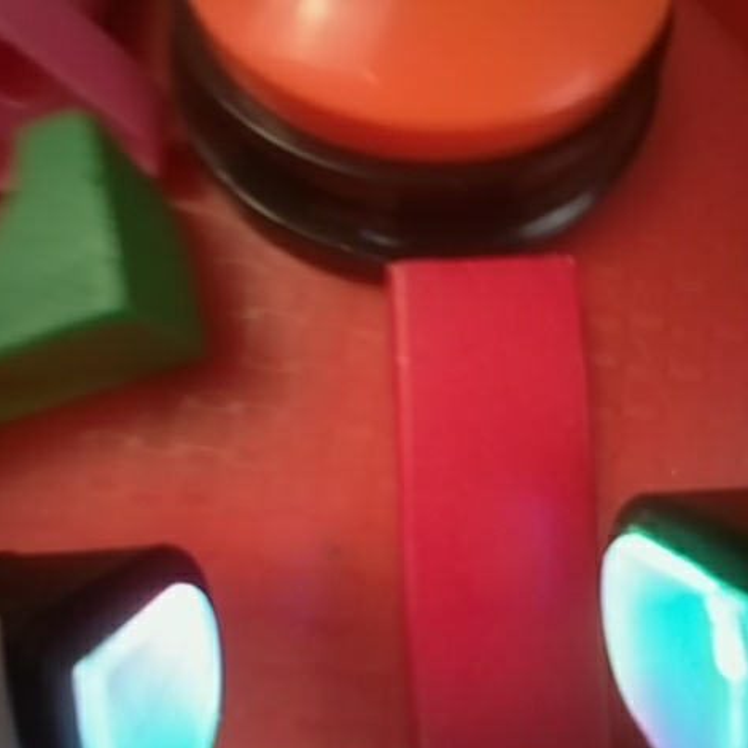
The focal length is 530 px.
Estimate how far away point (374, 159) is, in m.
0.069
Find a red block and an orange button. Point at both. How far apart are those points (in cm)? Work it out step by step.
Red block: pixel (497, 497), depth ≈ 7.5 cm
Orange button: pixel (416, 80), depth ≈ 6.1 cm
Gap in the image plane ≈ 5.3 cm
Depth gap = 7.5 - 6.1 = 1.4 cm
Straight-line distance = √(gap in the image plane² + depth gap²) = √(5.3² + 1.4²) = 5.5 cm
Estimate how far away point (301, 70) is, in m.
0.061
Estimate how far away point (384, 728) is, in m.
0.081
